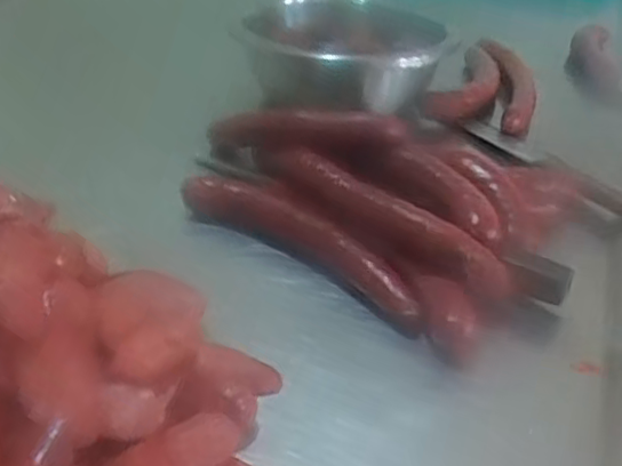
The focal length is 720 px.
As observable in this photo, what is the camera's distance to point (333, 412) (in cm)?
48.8

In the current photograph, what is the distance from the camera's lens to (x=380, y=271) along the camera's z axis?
0.586m

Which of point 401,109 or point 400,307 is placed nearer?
point 400,307

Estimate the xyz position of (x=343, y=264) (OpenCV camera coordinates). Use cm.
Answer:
(2.7, 2.6, 59.6)

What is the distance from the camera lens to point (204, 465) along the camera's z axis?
16.44 inches

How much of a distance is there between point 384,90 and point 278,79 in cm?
13.1

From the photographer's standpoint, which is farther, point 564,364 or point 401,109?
point 401,109

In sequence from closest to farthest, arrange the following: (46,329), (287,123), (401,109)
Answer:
(46,329) < (287,123) < (401,109)

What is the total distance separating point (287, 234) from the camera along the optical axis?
0.632 meters

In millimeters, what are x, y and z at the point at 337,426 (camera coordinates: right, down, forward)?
(18, 129, 480)

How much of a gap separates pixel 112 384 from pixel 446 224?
286mm

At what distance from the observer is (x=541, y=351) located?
56.5 centimetres

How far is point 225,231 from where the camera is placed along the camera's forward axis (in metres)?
0.662

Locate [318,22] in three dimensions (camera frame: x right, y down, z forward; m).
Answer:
(0.010, -0.281, 0.960)

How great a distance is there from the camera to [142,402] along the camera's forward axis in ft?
1.415

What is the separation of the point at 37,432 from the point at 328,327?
234 mm

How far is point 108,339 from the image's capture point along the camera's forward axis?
0.463 metres

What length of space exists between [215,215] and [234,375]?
0.217 meters

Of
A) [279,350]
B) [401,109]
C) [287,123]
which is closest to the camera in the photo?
[279,350]

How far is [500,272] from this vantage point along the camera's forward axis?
588 millimetres

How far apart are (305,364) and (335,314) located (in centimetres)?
6.1

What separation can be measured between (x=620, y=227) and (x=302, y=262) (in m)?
0.378

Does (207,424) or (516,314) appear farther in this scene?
(516,314)
